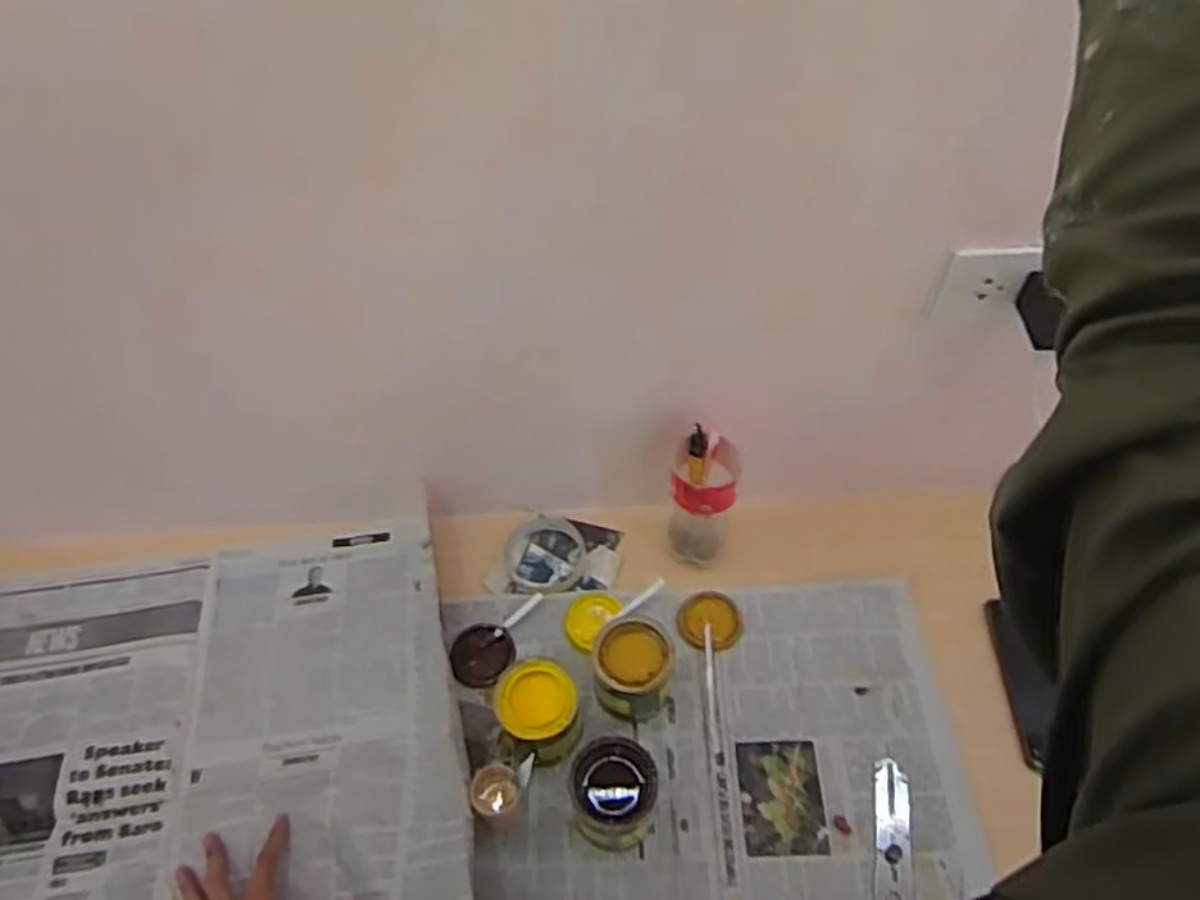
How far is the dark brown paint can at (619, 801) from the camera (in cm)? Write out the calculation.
Opposite edges: (614, 736), (614, 851)
Actual span: about 9.7 cm
Span in pixels = 851 - 736 = 115 px
Focal length: about 850 px
Depth = focal length * actual span / span in pixels = 850 * 9.7 / 115 = 71.7 cm
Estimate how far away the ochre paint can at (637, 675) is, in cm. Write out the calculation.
Opposite edges: (633, 617), (633, 722)
Actual span: about 9.6 cm
Span in pixels = 722 - 617 = 105 px
Depth = focal length * actual span / span in pixels = 850 * 9.6 / 105 = 77.7 cm
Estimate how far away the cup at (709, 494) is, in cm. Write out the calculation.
Opposite edges: (718, 433), (682, 560)
Actual span: about 13.0 cm
Span in pixels = sqrt((718 - 682)^2 + (560 - 433)^2) = 132 px
Depth = focal length * actual span / span in pixels = 850 * 13.0 / 132 = 83.7 cm
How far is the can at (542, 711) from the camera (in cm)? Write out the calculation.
Opposite edges: (540, 658), (540, 764)
Actual span: about 9.5 cm
Span in pixels = 764 - 658 = 106 px
Depth = focal length * actual span / span in pixels = 850 * 9.5 / 106 = 76.2 cm
